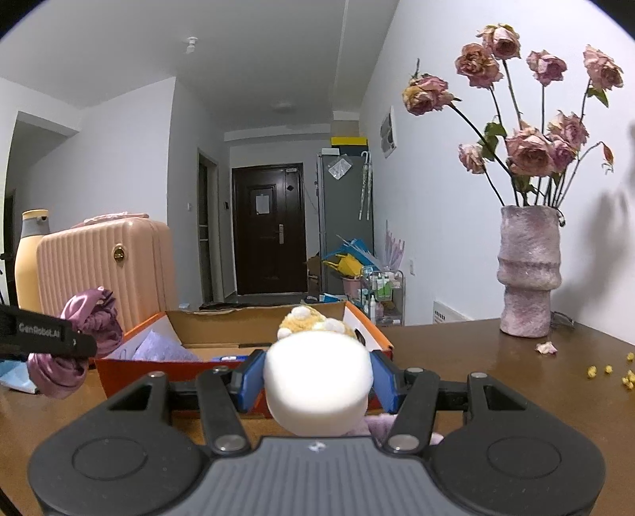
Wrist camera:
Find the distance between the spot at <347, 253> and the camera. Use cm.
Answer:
267.6 cm
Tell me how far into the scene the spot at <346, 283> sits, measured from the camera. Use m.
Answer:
2.727 m
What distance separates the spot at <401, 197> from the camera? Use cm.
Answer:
193.7 cm
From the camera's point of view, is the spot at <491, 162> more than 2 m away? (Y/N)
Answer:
N
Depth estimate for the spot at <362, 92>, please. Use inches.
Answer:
106.7 in
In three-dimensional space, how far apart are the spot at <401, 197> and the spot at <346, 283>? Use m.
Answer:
1.036 m
